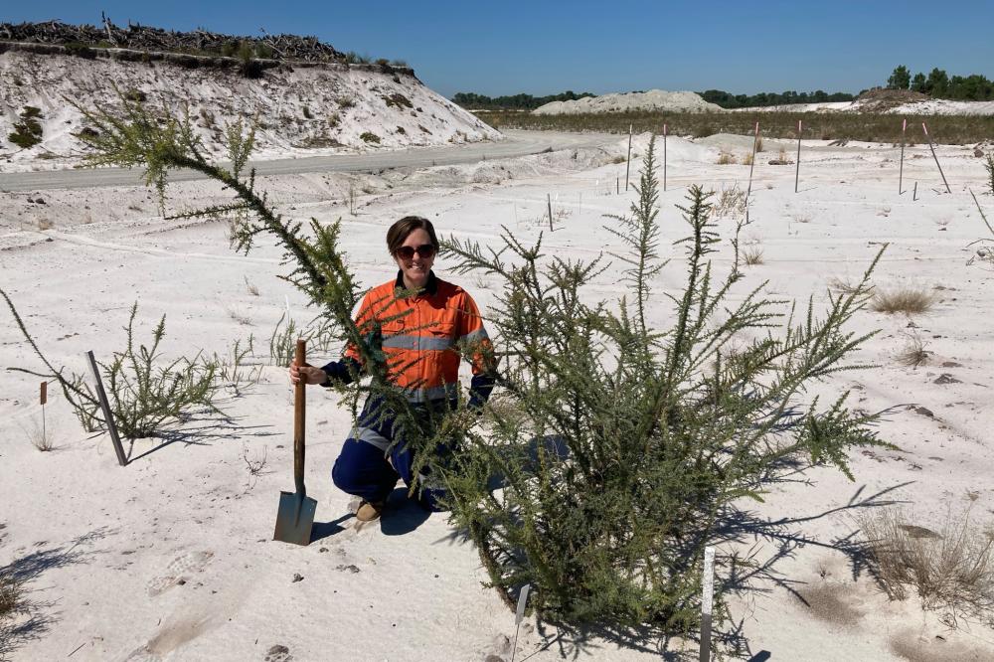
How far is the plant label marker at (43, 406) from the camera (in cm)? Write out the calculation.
Opposite edges: (44, 381), (44, 440)
Physical span across the line of sight ≈ 27.3 cm
Span in the image = 440 - 381 = 59 px
Focal length ≈ 680 px
Distance from the camera = focal length · physical span / span in the image = 680 · 27.3 / 59 = 314.6 cm
